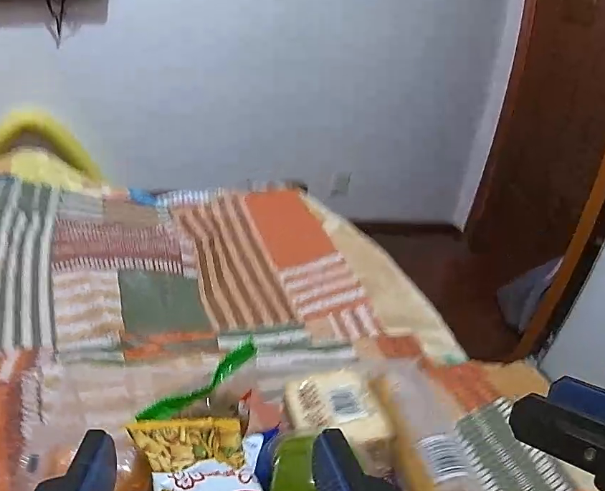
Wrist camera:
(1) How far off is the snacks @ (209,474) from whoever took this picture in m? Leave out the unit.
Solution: 0.18
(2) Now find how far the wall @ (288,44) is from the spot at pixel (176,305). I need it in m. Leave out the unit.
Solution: 1.34
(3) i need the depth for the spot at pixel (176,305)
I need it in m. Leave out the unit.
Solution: 0.53
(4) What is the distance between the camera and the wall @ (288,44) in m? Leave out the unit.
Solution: 1.56
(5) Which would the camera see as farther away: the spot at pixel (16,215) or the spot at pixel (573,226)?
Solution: spot at pixel (573,226)
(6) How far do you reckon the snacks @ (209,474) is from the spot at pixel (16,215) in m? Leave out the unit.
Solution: 0.58
